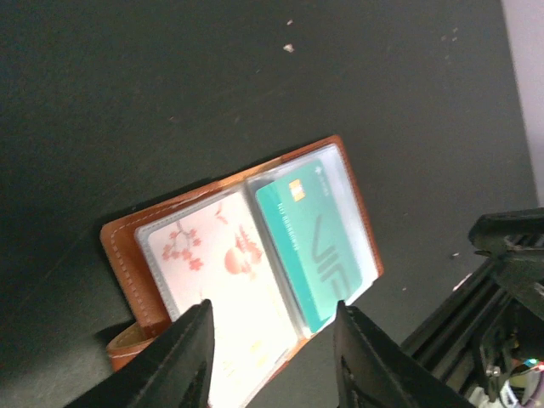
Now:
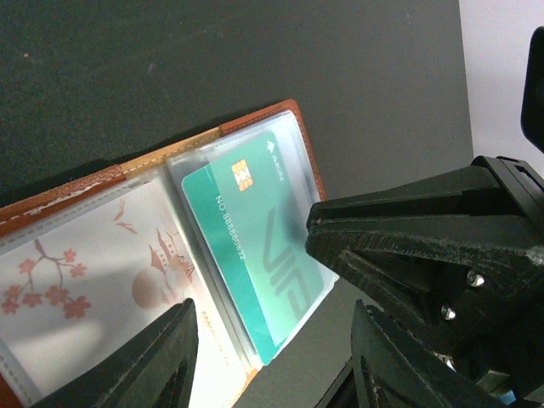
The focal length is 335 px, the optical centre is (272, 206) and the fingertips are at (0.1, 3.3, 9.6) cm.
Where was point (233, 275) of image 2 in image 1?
[288, 261]
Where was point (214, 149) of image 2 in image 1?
[277, 171]
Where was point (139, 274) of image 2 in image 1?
[228, 251]
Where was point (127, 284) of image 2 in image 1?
[222, 256]
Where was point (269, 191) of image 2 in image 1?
[317, 202]
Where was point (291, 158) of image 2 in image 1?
[335, 178]
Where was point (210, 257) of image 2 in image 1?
[273, 246]
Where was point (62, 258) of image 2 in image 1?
[189, 234]
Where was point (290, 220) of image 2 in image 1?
[333, 224]
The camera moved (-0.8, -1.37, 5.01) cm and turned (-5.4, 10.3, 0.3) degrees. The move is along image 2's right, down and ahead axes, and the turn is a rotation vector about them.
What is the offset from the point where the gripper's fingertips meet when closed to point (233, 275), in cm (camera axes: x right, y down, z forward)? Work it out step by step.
Same point in image 1: (288, 261)
Lens distortion: small
Corrected for the turn = (288, 261) rotated by (5.4, -10.3, -0.3) degrees = (228, 229)
Parallax in y = 229 - 275 = -46 px
Pixels from centre = 229 - 206 = 23 px
Depth = (focal length * move down - pixels from centre * move ahead) / parallax = (335 * (-1.37) - 23 * 5.01) / (-46) = (-458.95 - 115.23) / (-46) = -574.18 / (-46) = 12.5 cm
Right of the camera = (x - centre x) * depth / focal length = (233 - 272) * 12.5 / 335 = -1.5 cm
Down from the camera = (y - centre y) * depth / focal length = (275 - 206) * 12.5 / 335 = 2.6 cm
From the fingertips = (right, down, depth) - fingertips = (-1.5, 2.6, 12.5) - (0.1, 3.3, 9.6) = (-1.6, -0.7, 2.9) cm
If I closed now, would that point be between the fingertips? no
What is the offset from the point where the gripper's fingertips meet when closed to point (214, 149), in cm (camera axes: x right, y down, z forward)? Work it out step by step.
Same point in image 1: (277, 171)
Lens distortion: small, but the parallax is too slight for a reliable depth
Estimated depth: about 12.0 cm
Right of the camera = (x - centre x) * depth / focal length = (214 - 272) * 12.0 / 335 = -2.1 cm
Down from the camera = (y - centre y) * depth / focal length = (149 - 206) * 12.0 / 335 = -2.0 cm
From the fingertips = (right, down, depth) - fingertips = (-2.1, -2.0, 12.0) - (0.1, 3.3, 9.6) = (-2.2, -5.3, 2.4) cm
If I closed now, would that point be between the fingertips? no
